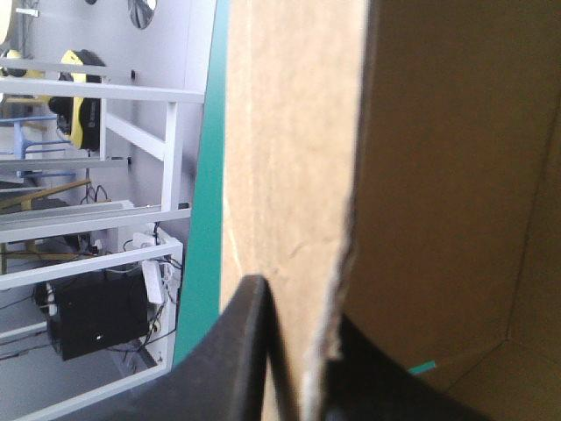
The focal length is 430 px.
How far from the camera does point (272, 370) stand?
0.097 m

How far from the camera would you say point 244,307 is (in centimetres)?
9.3

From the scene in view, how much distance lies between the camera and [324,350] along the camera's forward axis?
0.077 metres

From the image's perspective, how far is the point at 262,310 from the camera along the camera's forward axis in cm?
9.3

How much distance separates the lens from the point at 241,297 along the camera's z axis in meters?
0.100

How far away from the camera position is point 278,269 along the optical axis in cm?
9.4

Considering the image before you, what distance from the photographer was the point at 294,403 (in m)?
0.084

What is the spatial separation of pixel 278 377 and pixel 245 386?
0.028 meters

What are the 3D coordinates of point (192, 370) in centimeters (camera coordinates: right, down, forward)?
(-1.4, 3.0, 7.3)

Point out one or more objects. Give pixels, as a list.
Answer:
- box [290, 132]

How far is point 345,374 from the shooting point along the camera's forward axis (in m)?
0.070

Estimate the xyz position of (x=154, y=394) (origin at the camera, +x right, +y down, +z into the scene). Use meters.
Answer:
(-0.018, 0.031, 0.066)

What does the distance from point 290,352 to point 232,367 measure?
1.8 centimetres
